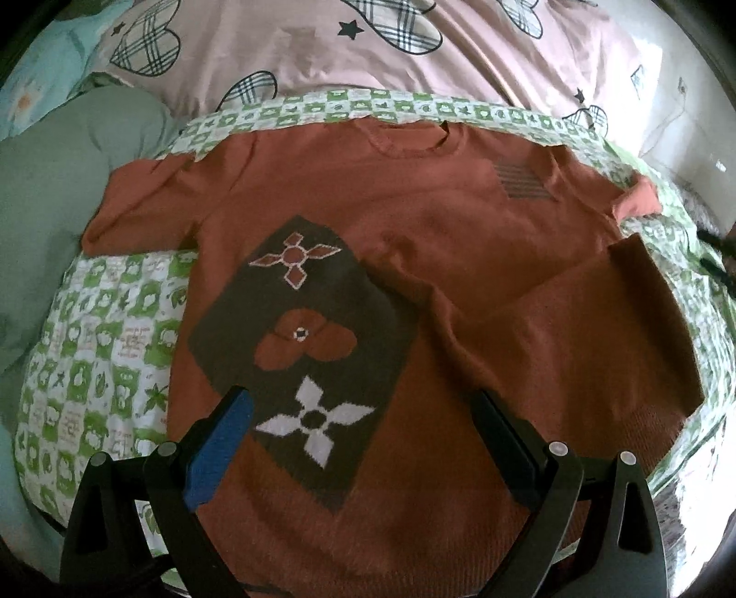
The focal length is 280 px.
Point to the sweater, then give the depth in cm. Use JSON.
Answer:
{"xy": [460, 285], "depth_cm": 22.2}

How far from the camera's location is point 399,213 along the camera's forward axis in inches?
10.23

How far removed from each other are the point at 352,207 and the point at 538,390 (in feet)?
0.723

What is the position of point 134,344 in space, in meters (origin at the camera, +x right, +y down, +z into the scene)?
(-0.200, 0.032, 0.189)

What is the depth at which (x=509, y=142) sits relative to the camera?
13.94 inches

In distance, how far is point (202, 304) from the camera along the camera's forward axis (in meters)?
0.202

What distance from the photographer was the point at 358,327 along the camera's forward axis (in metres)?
0.195

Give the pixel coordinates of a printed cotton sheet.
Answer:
[106, 349]

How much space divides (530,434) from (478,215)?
0.834 feet

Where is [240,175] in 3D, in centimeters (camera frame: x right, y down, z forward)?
(-14.9, -16.3, 29.8)

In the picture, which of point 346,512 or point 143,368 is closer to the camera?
point 346,512

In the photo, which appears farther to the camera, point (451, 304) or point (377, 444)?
point (451, 304)

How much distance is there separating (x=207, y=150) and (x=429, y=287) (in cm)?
40.3

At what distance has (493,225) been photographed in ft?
0.868

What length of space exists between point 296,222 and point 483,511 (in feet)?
0.872

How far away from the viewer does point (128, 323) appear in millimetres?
200

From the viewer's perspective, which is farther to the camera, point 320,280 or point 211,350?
point 320,280

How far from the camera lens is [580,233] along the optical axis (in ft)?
0.844

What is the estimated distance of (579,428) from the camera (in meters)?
0.149
